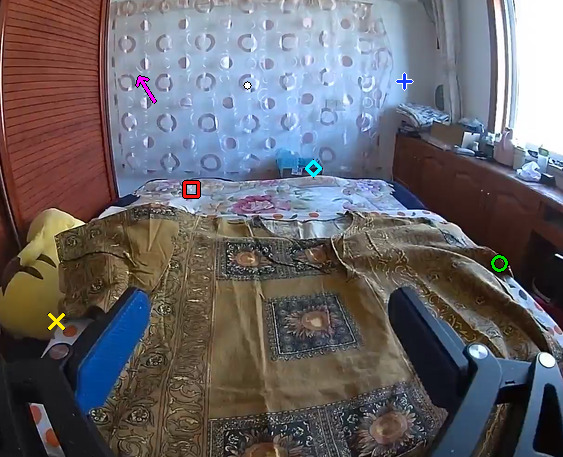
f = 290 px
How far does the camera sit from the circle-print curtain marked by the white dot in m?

1.93

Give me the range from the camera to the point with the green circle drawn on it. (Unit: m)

0.38

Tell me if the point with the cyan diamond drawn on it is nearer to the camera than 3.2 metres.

Yes

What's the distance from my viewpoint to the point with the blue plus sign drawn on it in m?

2.04

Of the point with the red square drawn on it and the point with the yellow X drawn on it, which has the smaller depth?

point with the yellow X drawn on it

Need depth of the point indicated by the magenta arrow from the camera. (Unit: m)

1.76

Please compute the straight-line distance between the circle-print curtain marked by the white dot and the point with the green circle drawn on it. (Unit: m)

2.00

